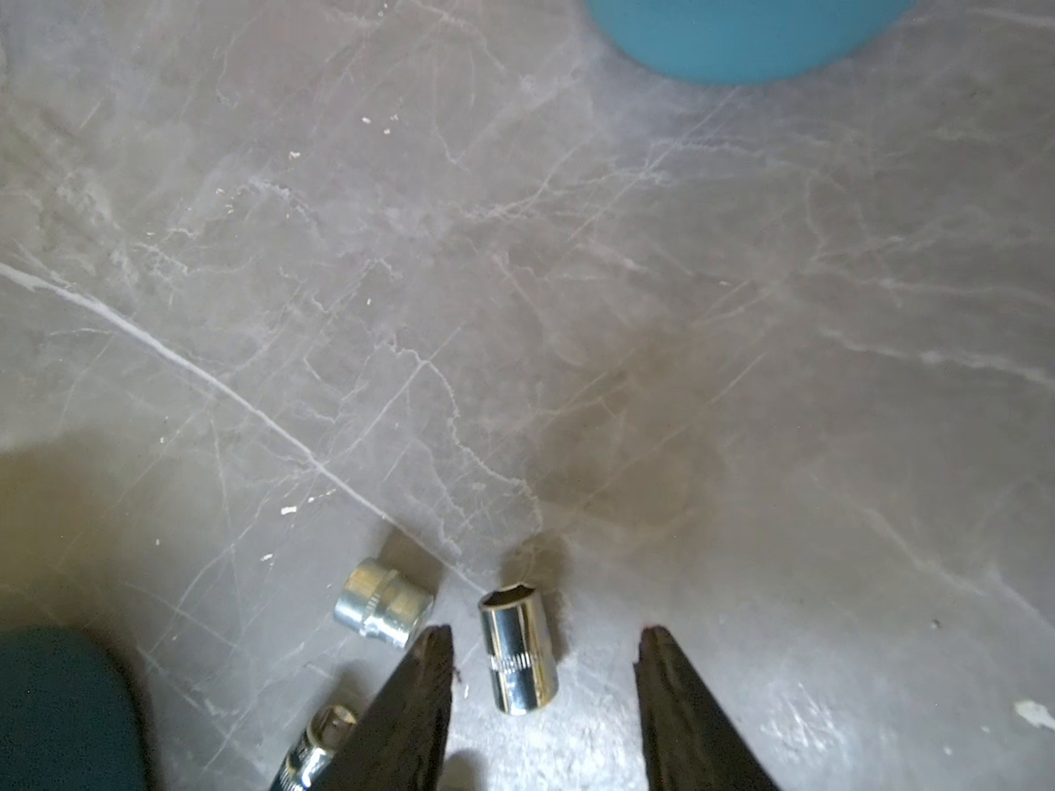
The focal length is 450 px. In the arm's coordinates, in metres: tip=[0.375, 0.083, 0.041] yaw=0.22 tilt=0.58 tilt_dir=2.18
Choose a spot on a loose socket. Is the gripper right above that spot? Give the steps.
Loose socket: at (517, 678)
Where the gripper would land: (560, 593)
Offset right in the image ≈ -0.009 m
Offset up in the image ≈ -0.017 m
Image right, in the arm's axes = (cos(yaw), sin(yaw)) = (cos(0.22), sin(0.22)) = (0.976, 0.218)
Image up, in the arm's axes = (-sin(yaw), cos(yaw)) = (-0.218, 0.976)
Move = offset right × image right + offset up × image up = -0.009 × (0.976, 0.218) + (-0.017) × (-0.218, 0.976) = (-0.005, -0.019) m
Target = tip + move = (0.375, 0.083) + (-0.005, -0.019) = (0.370, 0.064) m
Length of the move = √((-0.005)² + (-0.019)²) = 0.01965 m
Lined up (within 0.02 m)? 0.01965 < 0.02, so yes
